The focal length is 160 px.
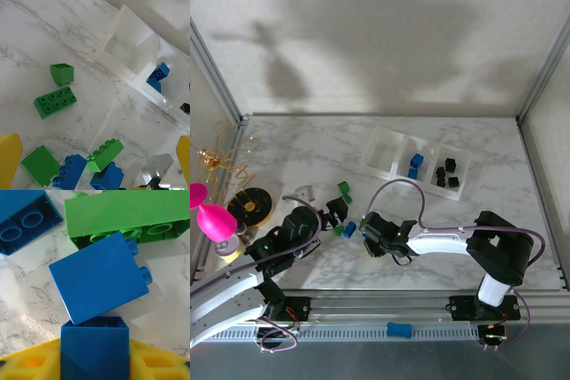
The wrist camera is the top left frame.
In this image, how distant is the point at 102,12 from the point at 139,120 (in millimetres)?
342

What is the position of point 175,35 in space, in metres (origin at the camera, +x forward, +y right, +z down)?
(0.655, 0.347, -0.259)

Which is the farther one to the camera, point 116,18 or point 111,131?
point 116,18

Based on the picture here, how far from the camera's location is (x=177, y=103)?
1.251ft

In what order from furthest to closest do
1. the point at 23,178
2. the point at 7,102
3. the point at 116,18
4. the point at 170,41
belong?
1. the point at 170,41
2. the point at 116,18
3. the point at 7,102
4. the point at 23,178

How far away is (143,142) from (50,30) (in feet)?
1.052

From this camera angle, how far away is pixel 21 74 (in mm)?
260

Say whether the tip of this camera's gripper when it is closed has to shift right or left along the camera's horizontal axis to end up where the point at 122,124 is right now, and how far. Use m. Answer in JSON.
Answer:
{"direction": "right", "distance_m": 0.056}

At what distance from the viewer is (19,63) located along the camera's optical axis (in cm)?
26.6

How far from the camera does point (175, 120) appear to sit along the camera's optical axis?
0.445 meters

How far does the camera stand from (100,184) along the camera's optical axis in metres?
0.223

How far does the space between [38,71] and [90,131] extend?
143 millimetres

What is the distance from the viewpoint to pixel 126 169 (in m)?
0.292

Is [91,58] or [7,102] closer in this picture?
[7,102]

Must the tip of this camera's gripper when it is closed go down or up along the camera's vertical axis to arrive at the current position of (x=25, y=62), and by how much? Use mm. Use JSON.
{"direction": "up", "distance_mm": 87}

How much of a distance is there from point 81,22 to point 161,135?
353 millimetres

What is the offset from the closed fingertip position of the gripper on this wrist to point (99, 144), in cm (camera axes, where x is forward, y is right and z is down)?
(18.8, 0.7, 6.2)

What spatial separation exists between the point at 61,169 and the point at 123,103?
0.663ft

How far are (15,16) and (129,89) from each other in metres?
0.294

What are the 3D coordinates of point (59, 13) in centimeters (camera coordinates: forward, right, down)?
(37.0, -8.5, -19.6)

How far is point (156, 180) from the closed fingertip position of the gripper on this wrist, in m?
0.111

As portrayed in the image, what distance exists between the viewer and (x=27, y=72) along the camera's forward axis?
0.267 m

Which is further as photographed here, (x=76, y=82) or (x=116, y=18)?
(x=116, y=18)

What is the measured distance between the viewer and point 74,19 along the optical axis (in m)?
0.389

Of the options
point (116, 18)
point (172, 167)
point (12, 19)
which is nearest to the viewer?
point (172, 167)

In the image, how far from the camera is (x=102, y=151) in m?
0.249

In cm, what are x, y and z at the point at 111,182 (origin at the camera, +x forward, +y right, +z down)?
(23.2, 2.5, 13.3)
